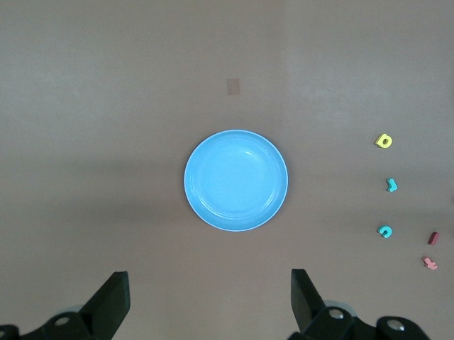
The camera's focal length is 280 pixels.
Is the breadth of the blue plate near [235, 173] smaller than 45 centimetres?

yes

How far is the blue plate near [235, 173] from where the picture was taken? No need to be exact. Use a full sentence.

From the viewpoint of this photo, the blue plate near [235, 173] is 54 centimetres away.

